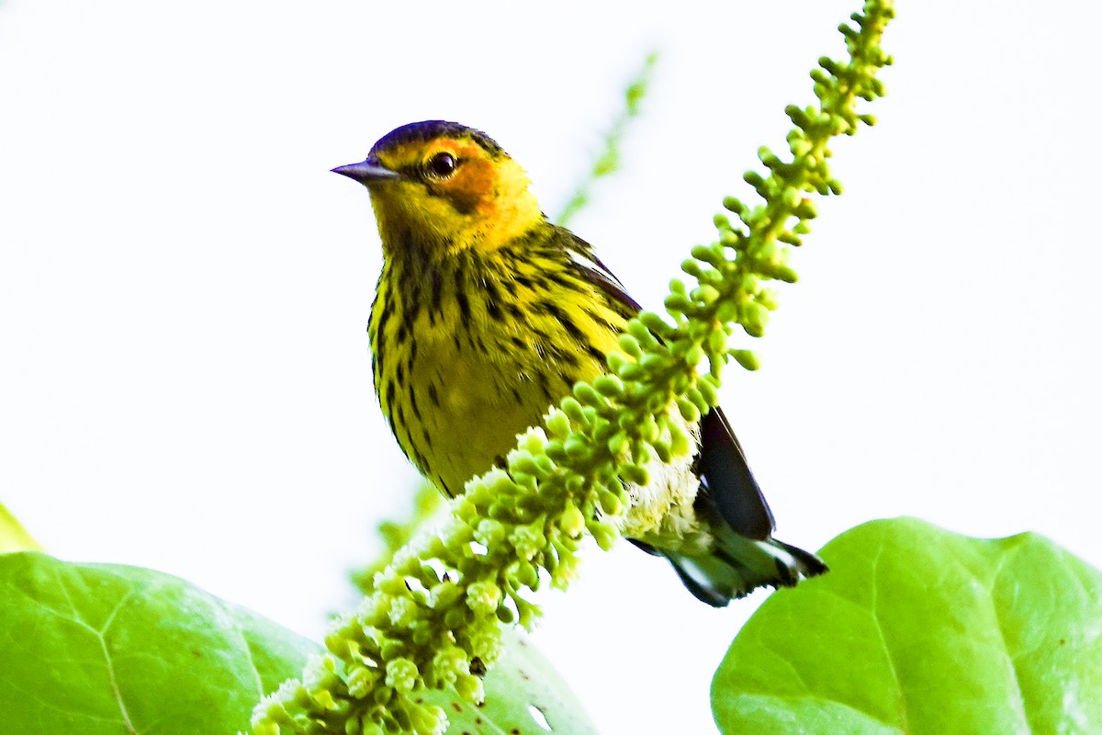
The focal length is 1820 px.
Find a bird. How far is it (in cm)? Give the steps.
Location: (528, 348)
Endpoints: (356, 163), (749, 590)
Apparent size = √((749 - 356)² + (590 - 163)²) = 580 px
True size ≈ 10.2 cm
Depth = focal length × true size / apparent size = 1820 × 10.2 / 580 = 32.0 cm
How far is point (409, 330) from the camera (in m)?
0.318
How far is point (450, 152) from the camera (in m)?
0.325
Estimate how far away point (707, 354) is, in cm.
18.6
